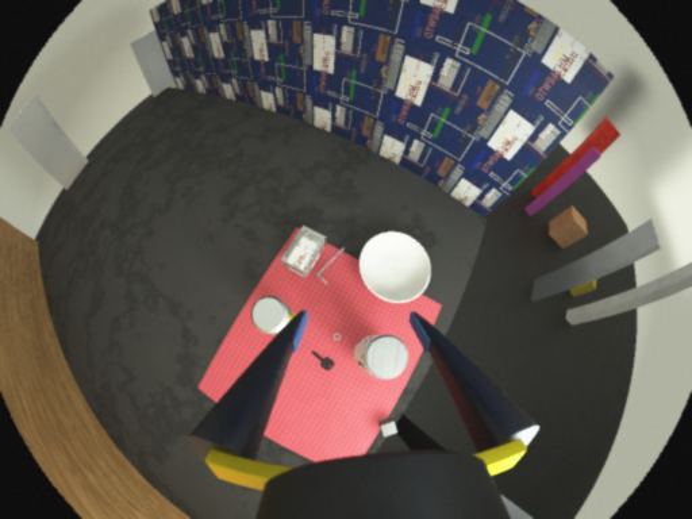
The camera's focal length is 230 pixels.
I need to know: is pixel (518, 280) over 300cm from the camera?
No.

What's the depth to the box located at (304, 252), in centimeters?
42.5

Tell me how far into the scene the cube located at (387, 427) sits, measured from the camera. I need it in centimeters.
33.8

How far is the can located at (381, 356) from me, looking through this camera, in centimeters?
29.7

